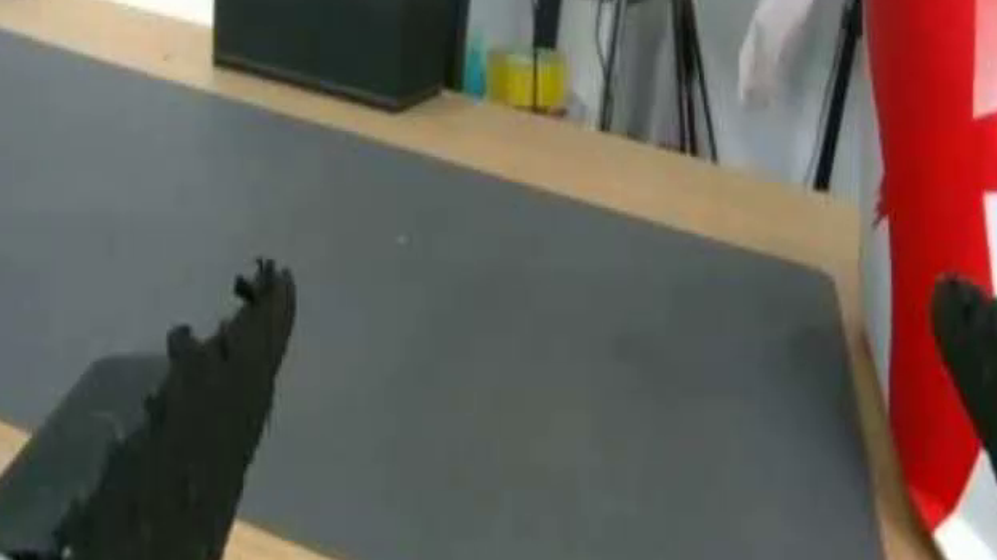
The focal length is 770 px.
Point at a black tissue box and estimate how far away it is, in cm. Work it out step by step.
Pixel: (319, 23)
Edge pixels: (215, 0), (446, 50)
Size in pixels = √((446 − 215)² + (50 − 0)²) = 236 px
Real size ≈ 23.7 cm
Depth = focal length × real size / size in pixels = 770 × 23.7 / 236 = 77.3 cm
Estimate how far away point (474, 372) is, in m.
0.388
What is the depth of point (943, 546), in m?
0.299
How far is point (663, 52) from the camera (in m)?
2.758
